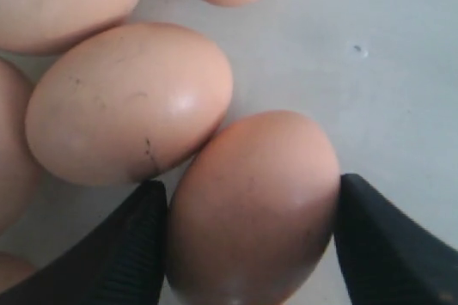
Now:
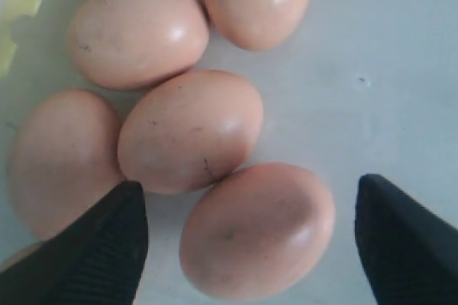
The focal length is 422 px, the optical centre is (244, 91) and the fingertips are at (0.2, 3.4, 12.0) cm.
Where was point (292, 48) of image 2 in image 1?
[271, 4]
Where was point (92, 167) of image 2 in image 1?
out of view
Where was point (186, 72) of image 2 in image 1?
[119, 25]
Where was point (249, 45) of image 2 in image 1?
out of view
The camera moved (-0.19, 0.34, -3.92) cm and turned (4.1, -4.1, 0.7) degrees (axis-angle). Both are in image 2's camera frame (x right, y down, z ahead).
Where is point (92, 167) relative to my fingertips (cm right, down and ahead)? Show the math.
Match in image 1: out of view, so can't triangulate
Estimated depth ≈ 15.9 cm
Right of the camera = (x - centre x) * depth / focal length = (92 - 244) * 15.9 / 422 = -5.7 cm
Down from the camera = (y - centre y) * depth / focal length = (167 - 91) * 15.9 / 422 = 2.9 cm
From the fingertips = (right, down, depth) - fingertips = (-5.7, 2.9, 15.9) - (0.2, 3.4, 12.0) = (-5.9, -0.5, 3.9) cm
Is that point where the fingertips would close? no
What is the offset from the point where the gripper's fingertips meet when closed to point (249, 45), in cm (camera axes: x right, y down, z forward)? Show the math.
Match in image 1: out of view, so can't triangulate
Estimated depth ≈ 15.9 cm
Right of the camera = (x - centre x) * depth / focal length = (249 - 244) * 15.9 / 422 = 0.2 cm
Down from the camera = (y - centre y) * depth / focal length = (45 - 91) * 15.9 / 422 = -1.7 cm
From the fingertips = (right, down, depth) - fingertips = (0.2, -1.7, 15.9) - (0.2, 3.4, 12.0) = (0.0, -5.1, 3.9) cm
Is that point where the fingertips would close? no
